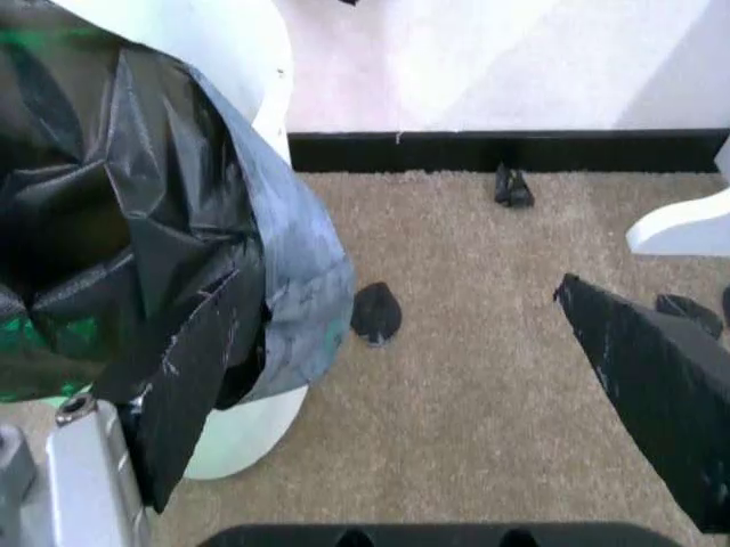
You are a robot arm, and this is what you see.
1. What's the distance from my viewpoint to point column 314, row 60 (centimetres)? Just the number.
46.4
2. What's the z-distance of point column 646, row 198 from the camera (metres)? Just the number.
0.498
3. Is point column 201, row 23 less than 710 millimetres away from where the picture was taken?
yes
